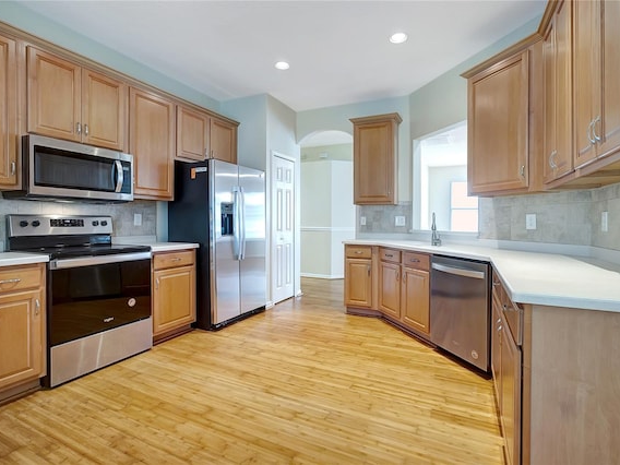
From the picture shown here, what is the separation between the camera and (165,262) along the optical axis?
10.5 ft

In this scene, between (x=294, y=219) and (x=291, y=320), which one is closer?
(x=291, y=320)

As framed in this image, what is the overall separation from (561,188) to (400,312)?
1.85m

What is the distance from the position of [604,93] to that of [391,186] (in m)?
2.86

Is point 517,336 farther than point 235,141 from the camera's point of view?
No

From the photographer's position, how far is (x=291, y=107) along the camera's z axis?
4856mm

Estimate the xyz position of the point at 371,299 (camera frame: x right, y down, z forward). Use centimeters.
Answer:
(74, 80, 393)

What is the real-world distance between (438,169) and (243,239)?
6339 mm

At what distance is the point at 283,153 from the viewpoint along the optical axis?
15.4ft

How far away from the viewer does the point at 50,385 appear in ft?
7.55

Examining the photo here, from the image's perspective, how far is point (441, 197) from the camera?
8.40 meters

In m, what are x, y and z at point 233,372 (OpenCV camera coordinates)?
(-0.58, 1.06, 2.53)

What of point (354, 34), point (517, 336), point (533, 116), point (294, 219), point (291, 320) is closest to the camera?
point (517, 336)

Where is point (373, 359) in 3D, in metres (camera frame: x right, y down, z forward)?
(0.53, 1.06, 2.75)

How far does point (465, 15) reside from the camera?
8.61ft

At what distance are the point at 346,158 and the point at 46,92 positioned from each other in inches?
211

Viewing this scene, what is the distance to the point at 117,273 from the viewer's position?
2719mm

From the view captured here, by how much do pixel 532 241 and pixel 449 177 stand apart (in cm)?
608

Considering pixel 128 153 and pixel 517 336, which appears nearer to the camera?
pixel 517 336

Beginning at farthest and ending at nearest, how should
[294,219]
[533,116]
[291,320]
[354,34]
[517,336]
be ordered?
[294,219], [291,320], [354,34], [533,116], [517,336]

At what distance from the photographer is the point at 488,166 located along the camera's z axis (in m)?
2.64

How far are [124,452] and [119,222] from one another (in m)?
2.30

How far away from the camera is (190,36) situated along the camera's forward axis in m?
2.97
